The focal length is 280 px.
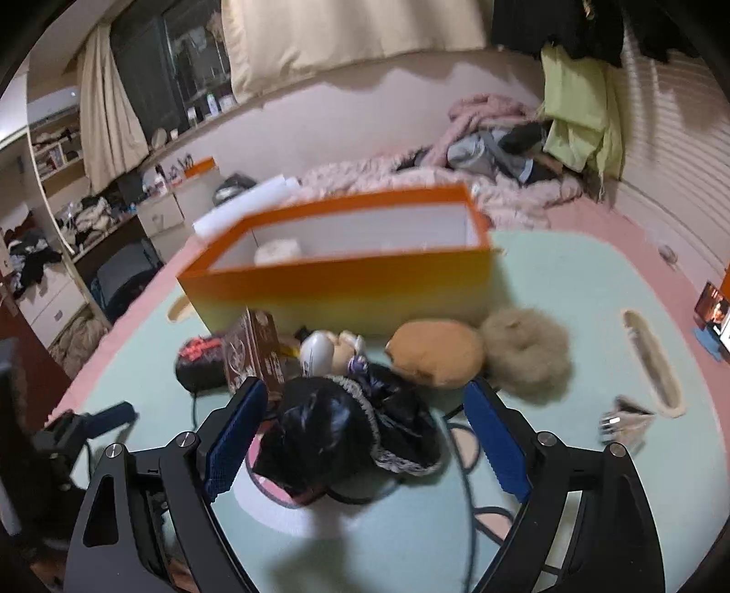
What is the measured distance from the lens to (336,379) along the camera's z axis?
0.123m

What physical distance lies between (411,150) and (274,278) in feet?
3.614

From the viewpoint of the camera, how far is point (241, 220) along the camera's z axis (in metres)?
0.281

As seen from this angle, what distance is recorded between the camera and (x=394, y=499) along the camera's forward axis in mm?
108

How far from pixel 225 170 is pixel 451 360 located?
173.5cm

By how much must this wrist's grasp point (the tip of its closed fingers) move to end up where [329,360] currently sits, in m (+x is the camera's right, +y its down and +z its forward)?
(-0.020, -0.006, 0.026)

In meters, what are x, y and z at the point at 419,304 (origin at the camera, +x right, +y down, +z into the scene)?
(0.034, 0.000, 0.164)

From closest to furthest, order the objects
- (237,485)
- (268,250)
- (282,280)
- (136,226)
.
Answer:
(237,485) < (282,280) < (268,250) < (136,226)

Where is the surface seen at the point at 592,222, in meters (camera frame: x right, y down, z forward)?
(0.658, -0.238, 0.575)

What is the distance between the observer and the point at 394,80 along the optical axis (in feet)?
3.251

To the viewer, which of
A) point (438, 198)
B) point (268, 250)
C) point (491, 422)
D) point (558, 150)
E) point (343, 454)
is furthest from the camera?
point (558, 150)

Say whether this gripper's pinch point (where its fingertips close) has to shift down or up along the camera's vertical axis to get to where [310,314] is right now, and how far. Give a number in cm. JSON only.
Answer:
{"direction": "up", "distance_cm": 3.0}

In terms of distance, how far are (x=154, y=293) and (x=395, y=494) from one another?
1051 millimetres

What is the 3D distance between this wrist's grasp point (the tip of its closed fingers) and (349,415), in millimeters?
25

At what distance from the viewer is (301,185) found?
46.73 inches

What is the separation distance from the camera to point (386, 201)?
253 millimetres

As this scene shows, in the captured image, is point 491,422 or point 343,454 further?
point 343,454

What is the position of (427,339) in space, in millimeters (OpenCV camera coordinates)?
(34, 18, 144)

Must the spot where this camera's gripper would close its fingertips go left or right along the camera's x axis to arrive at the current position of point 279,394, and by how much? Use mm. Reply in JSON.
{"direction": "left", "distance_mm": 44}

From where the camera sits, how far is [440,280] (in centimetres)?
15.1

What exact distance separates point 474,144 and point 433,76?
56.3 centimetres

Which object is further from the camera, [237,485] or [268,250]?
[268,250]

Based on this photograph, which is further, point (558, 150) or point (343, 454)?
point (558, 150)

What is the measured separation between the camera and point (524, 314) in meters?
0.141

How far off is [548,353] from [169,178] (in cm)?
203.0

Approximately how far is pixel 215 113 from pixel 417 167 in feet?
4.016

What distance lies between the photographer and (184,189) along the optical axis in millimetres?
1160
